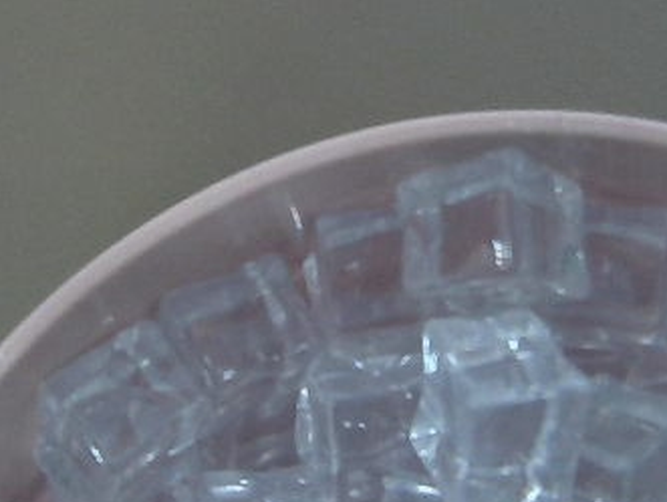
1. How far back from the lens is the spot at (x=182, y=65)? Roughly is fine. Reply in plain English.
233 mm.
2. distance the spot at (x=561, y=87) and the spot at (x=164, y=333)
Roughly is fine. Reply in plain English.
approx 128 mm
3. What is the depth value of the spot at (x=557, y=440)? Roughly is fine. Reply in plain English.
Approximately 160 mm.
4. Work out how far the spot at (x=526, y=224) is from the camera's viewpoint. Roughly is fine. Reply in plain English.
154 mm, roughly.
